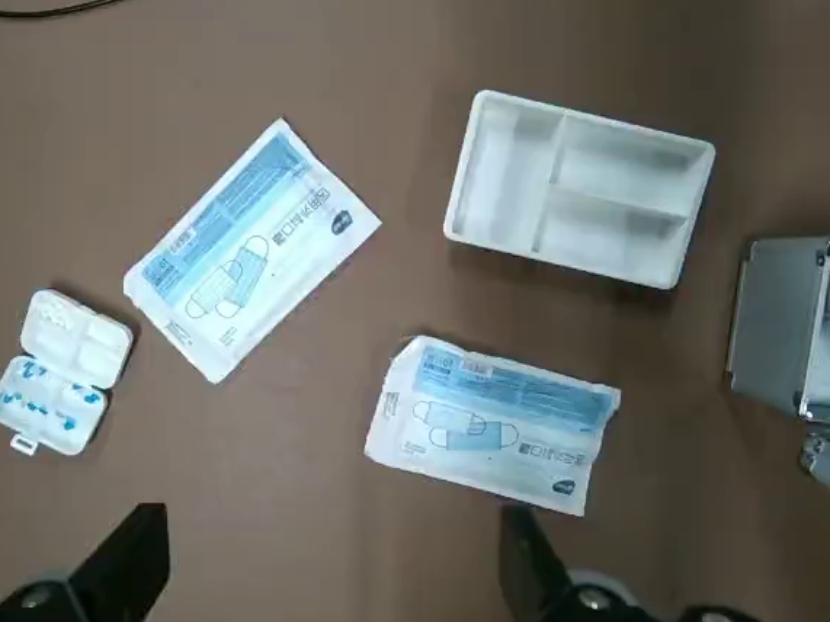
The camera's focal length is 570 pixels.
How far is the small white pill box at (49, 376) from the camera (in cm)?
60.3
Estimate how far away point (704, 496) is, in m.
0.607
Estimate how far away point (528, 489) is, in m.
0.601
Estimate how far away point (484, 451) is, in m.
0.594
